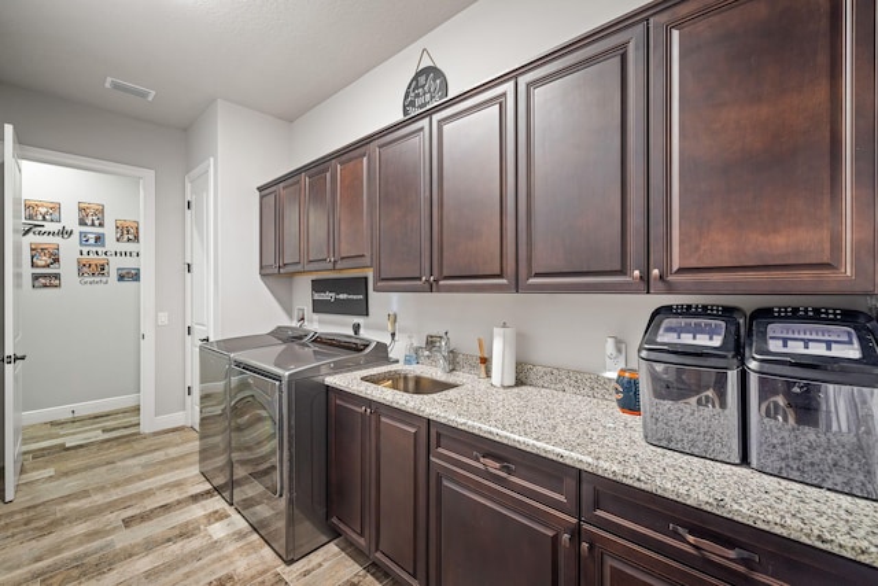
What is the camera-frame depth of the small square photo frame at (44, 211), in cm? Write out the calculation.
Edge pixels: (24, 209), (60, 212)
Real size across the view ≈ 36.8 cm
Size in pixels = √((60 − 24)² + (212 − 209)²) = 36 px
Focal length ≈ 390 px
Depth = focal length × real size ÷ size in pixels = 390 × 36.8 ÷ 36 = 398.7 cm
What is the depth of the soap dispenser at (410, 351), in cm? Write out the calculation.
Edge pixels: (409, 334), (409, 365)
Real size across the view ≈ 18.9 cm
Size in pixels = 365 − 334 = 31 px
Depth = focal length × real size ÷ size in pixels = 390 × 18.9 ÷ 31 = 237.8 cm
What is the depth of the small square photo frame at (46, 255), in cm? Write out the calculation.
Edge pixels: (29, 256), (60, 256)
Real size across the view ≈ 30.5 cm
Size in pixels = 60 − 29 = 31 px
Depth = focal length × real size ÷ size in pixels = 390 × 30.5 ÷ 31 = 383.7 cm
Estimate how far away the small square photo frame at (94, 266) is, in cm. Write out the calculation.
Edge pixels: (77, 267), (109, 267)
Real size across the view ≈ 34.3 cm
Size in pixels = 109 − 77 = 32 px
Depth = focal length × real size ÷ size in pixels = 390 × 34.3 ÷ 32 = 418.0 cm
